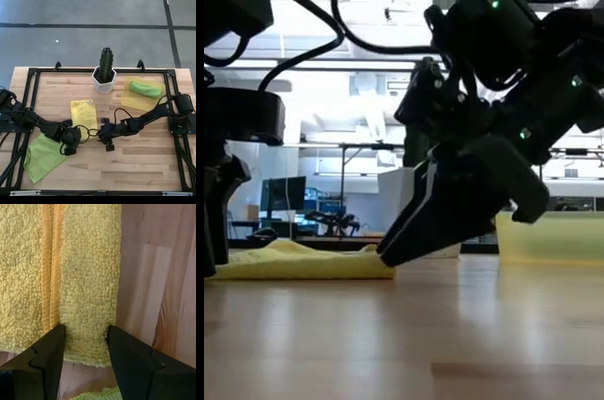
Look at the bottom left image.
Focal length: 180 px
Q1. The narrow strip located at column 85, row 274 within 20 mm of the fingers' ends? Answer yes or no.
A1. No

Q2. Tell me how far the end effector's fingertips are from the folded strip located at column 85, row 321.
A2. Measured at the fingertips, my distance to the folded strip located at column 85, row 321 is 1.3 cm.

